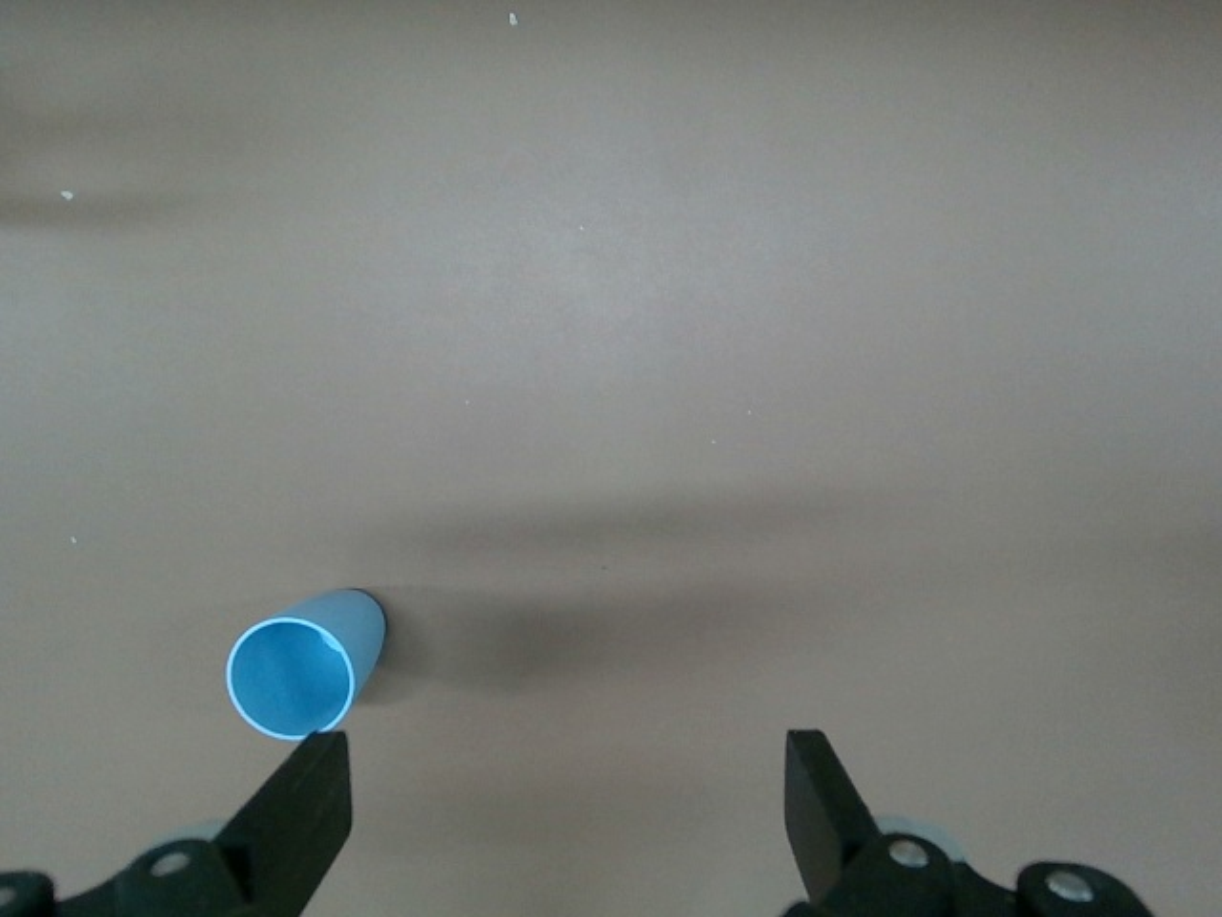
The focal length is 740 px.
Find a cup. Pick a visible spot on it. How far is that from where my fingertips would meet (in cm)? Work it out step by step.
Where the fingertips would meet: at (570, 746), depth ~ 16.4 cm
Cup: at (298, 669), depth ~ 51.6 cm
Ahead = object depth - fingertip depth = 51.6 - 16.4 = 35.2 cm
Right of the fingertips ~ -21.2 cm
Down from the fingertips ~ 8.0 cm
Distance = sqrt(ahead**2 + right**2 + down**2) = sqrt(35.2**2 + (-21.2)**2 + 8.0**2) = 41.9 cm
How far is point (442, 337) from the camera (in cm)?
52.5
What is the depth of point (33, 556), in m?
0.548
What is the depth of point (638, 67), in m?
0.498
